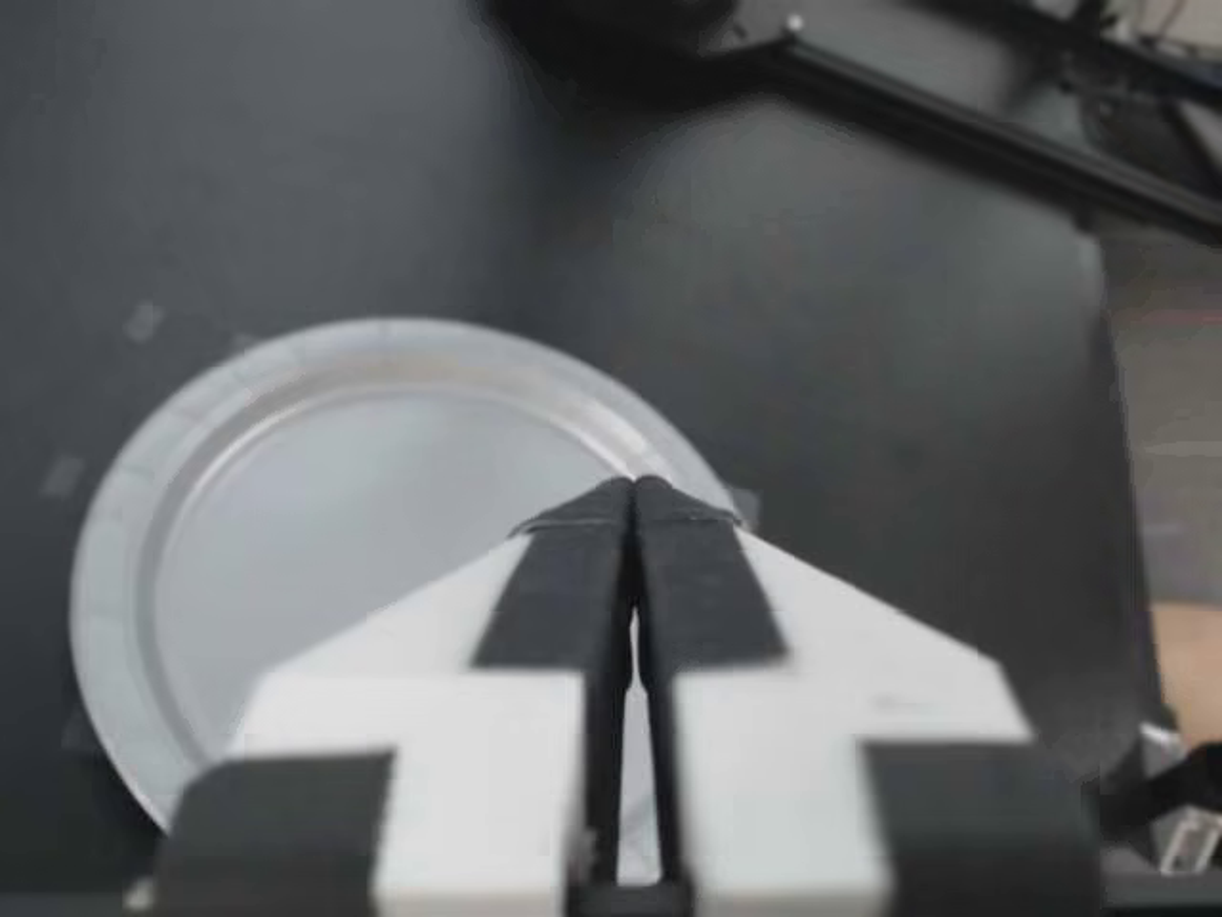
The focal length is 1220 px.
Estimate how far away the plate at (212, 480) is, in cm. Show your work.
Actual size ≈ 23.4 cm
Edge pixels: (75, 661), (593, 370)
Apparent size = √((593 - 75)² + (661 - 370)²) = 594 px
Distance = focal length × actual size / apparent size = 1220 × 23.4 / 594 = 48.1 cm
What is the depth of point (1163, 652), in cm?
57.5
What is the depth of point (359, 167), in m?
0.57
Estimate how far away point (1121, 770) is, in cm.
52.7
